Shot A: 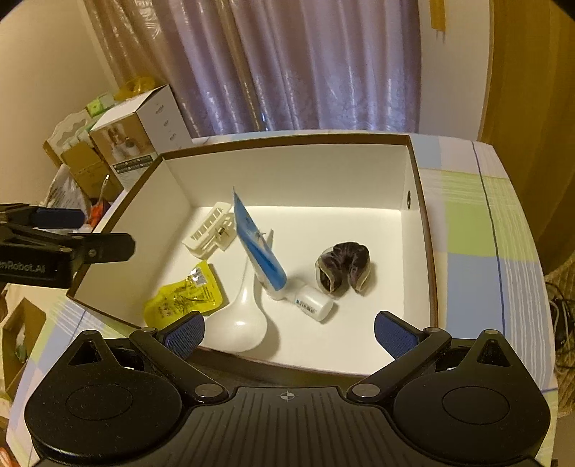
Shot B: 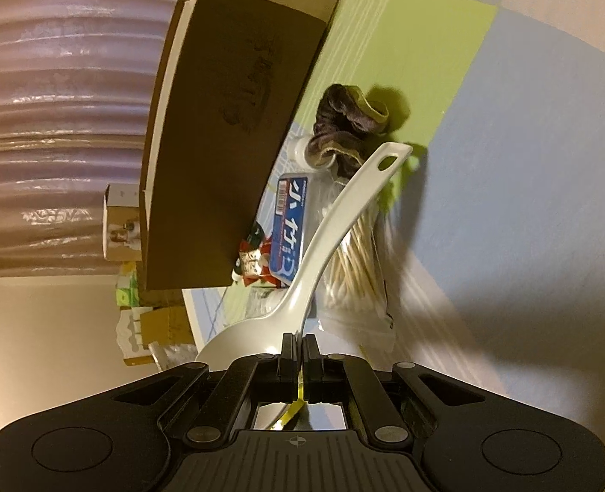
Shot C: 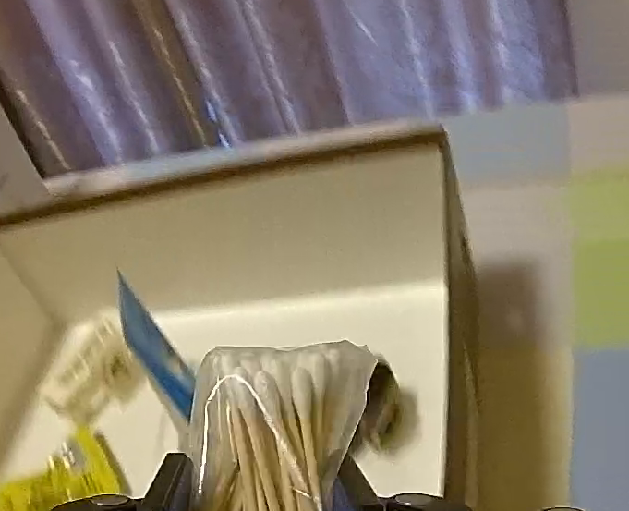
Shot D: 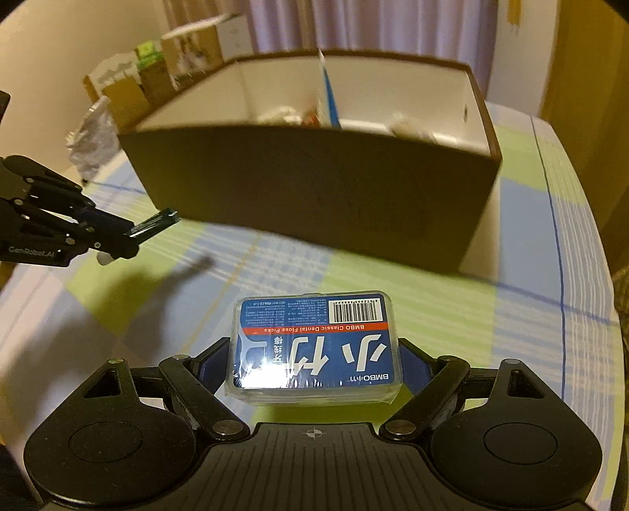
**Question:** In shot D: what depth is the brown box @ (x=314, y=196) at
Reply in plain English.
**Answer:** The depth of the brown box @ (x=314, y=196) is 8.5 inches.

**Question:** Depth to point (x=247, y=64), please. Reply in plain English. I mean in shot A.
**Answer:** Point (x=247, y=64) lies at roughly 44.4 inches from the camera.

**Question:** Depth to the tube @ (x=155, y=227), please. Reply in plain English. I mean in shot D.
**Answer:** The tube @ (x=155, y=227) lies at roughly 8.4 inches from the camera.

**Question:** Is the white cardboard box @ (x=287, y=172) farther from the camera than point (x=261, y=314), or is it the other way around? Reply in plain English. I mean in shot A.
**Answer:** Of the white cardboard box @ (x=287, y=172) and point (x=261, y=314), the one with the larger depth is the white cardboard box @ (x=287, y=172).

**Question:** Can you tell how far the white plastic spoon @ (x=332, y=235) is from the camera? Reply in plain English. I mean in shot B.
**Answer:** The white plastic spoon @ (x=332, y=235) lies at roughly 5.7 inches from the camera.

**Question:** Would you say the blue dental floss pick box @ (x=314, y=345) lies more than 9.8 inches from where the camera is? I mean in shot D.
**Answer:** No.

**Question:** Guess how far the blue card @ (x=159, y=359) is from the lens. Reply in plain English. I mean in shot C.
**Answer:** Seen from the camera, the blue card @ (x=159, y=359) lies at a depth of 12.6 inches.

